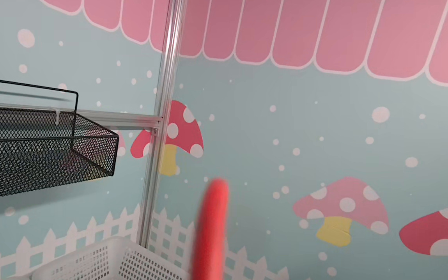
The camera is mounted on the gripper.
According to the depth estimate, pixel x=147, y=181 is 85.8 cm from the camera.
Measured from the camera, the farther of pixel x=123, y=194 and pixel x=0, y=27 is pixel x=123, y=194.
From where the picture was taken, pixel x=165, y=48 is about 81.6 cm away.
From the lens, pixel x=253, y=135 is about 72.5 cm away.
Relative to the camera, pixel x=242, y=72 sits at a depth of 73.9 cm.
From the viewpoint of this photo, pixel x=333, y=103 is 64.5 cm away.
